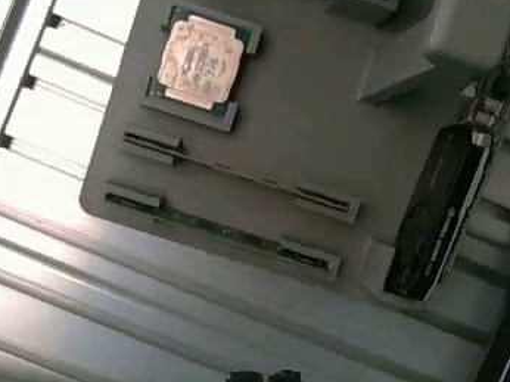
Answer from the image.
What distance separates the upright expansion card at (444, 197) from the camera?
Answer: Roughly 295 mm.
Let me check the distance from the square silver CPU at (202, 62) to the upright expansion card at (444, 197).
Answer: Best guess: 153 mm.
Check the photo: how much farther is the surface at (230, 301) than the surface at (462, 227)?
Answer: Around 74 mm deeper.
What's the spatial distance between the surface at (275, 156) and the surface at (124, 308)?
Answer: Just about 135 mm.
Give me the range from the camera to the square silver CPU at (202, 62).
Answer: I'd say 337 mm.
